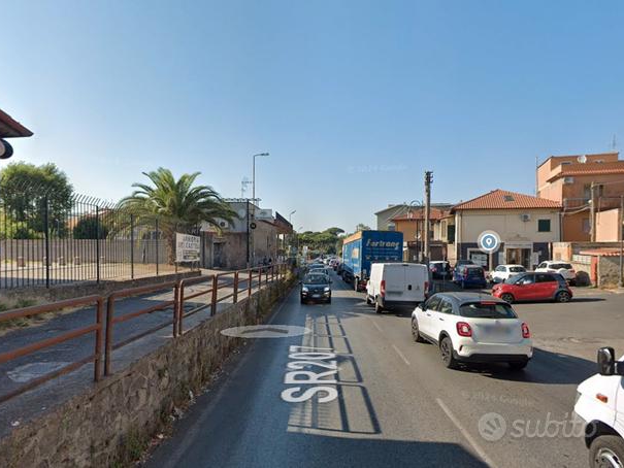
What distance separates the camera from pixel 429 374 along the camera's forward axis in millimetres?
7780

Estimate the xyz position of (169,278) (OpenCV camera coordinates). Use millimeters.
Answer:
(-6330, 1999, 18945)

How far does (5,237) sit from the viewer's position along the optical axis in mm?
10194

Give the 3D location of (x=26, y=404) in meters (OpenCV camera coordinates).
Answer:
(-2.29, 1.37, 3.41)

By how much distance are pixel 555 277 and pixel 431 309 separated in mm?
14653

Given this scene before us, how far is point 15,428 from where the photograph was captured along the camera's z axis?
288 centimetres

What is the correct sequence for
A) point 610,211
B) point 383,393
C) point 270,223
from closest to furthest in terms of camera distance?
point 383,393, point 610,211, point 270,223

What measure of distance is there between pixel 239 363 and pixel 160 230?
57.5ft

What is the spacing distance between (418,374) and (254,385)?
2.98m

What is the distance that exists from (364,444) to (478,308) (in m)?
4.69

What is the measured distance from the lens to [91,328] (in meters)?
3.91

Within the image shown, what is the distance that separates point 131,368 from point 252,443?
5.11 ft

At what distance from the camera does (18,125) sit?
33.3 feet

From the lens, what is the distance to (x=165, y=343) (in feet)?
18.4

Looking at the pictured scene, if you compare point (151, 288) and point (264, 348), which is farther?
point (264, 348)

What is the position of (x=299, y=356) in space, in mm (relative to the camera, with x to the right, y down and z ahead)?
(-264, 2598, 9054)

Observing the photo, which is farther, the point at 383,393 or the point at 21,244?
the point at 21,244

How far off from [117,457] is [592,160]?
62.8 metres

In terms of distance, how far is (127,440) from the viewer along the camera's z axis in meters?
4.20

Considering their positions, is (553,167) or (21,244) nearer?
(21,244)

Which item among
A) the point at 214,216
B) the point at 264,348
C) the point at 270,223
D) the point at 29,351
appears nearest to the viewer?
the point at 29,351

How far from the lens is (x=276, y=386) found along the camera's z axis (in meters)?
6.92

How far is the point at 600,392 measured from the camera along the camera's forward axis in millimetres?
3595
